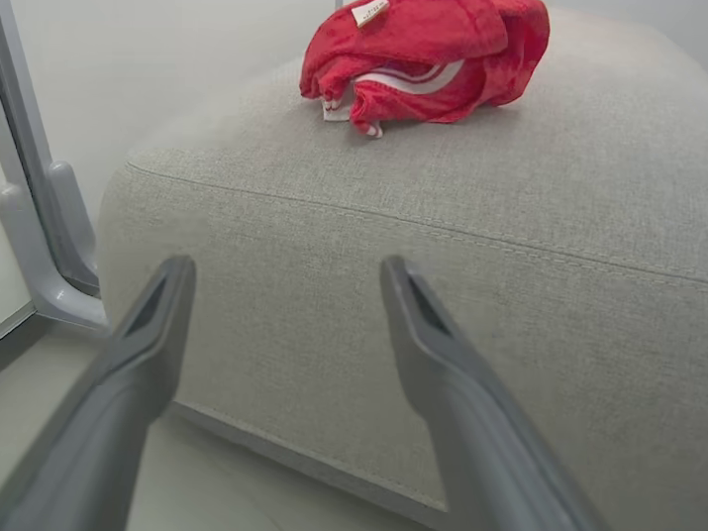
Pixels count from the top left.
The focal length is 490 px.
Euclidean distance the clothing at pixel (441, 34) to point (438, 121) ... 2.4 inches
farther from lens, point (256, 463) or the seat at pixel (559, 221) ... Point (256, 463)
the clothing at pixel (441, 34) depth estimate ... 12.6 inches
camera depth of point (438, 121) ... 14.1 inches
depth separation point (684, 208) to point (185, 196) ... 2.6 inches
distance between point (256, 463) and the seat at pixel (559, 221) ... 16.4 inches
